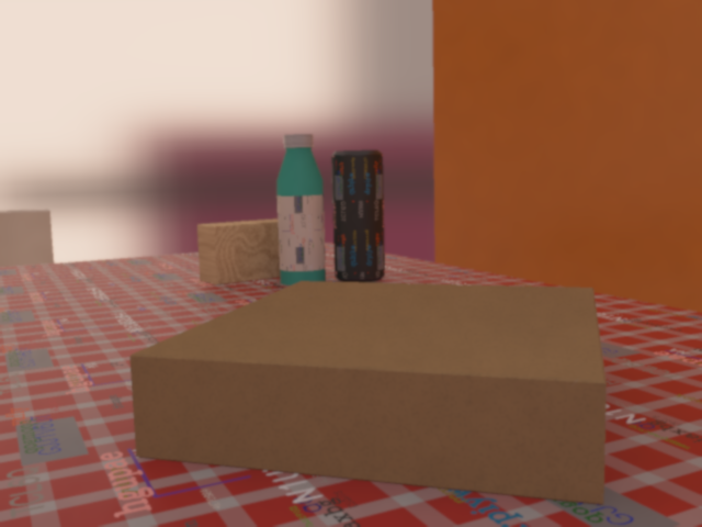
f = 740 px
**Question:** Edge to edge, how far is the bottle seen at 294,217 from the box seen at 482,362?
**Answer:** 26 centimeters

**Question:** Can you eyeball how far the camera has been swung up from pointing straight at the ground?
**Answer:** 83°

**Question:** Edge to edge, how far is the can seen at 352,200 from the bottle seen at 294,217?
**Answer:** 1 centimeter

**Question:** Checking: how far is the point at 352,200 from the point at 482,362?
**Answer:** 48 centimeters

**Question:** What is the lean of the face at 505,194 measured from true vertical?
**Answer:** 0°

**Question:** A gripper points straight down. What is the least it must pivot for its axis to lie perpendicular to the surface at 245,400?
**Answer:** 90°

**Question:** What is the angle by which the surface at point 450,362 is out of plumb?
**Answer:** 90°

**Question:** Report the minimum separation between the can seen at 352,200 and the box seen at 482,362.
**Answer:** 27 centimeters

